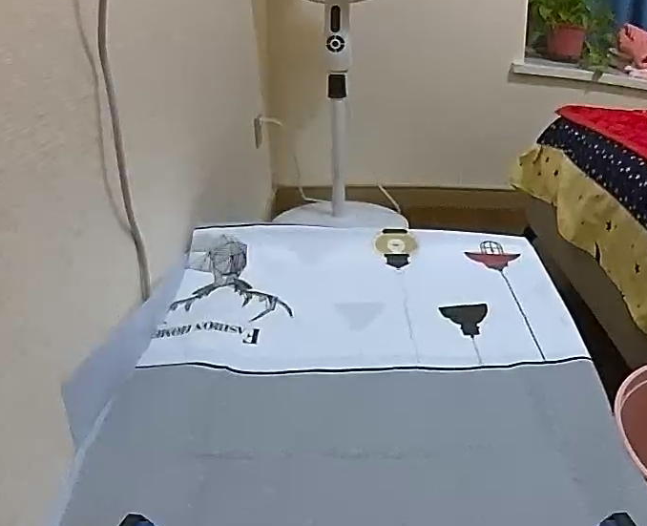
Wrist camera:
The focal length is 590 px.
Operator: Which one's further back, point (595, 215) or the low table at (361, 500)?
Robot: Point (595, 215)
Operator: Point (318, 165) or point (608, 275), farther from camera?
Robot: Point (318, 165)
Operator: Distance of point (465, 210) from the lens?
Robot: 74.0 inches
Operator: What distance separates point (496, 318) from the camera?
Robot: 25.3 inches
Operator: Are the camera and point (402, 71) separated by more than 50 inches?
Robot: Yes
